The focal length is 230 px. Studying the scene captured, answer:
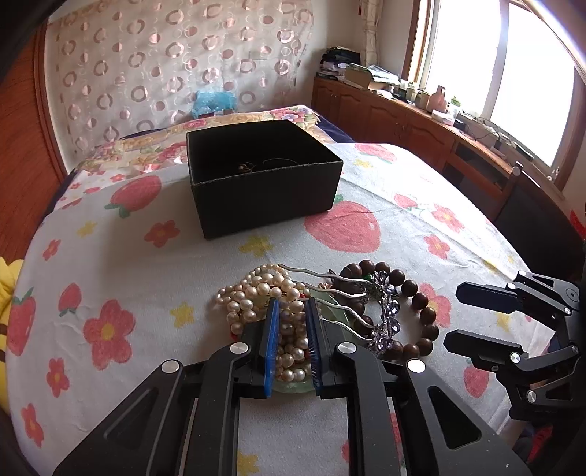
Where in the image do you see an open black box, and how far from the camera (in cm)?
(264, 190), 17.1 cm

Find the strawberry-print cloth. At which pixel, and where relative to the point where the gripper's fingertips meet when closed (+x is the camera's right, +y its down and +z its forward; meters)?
(121, 278), offset (-0.144, -0.010, 0.019)

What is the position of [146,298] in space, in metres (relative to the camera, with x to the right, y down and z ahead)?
(-0.111, 0.038, 0.142)

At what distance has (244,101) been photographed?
5.529ft

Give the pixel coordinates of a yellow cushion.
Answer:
(6, 289)

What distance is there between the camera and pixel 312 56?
1554 mm

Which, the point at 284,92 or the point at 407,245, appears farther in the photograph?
the point at 284,92

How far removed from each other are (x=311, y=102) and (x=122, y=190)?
2274 mm

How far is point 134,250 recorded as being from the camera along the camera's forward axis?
0.170 metres

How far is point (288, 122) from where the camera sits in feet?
0.814

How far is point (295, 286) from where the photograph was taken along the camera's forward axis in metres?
0.139

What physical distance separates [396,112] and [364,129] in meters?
0.354

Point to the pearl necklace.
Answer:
(256,293)

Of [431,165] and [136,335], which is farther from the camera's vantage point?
[431,165]

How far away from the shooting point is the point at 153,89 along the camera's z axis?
121.6cm

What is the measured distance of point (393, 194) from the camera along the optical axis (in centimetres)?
26.2

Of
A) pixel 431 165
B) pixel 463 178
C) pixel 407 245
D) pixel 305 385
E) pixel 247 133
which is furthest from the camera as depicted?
pixel 431 165

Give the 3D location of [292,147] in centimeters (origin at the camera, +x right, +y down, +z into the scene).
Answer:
(0.0, -12.1, 25.1)

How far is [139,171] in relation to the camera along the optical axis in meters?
0.696

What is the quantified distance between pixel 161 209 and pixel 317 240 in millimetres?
164

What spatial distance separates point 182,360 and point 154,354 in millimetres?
22
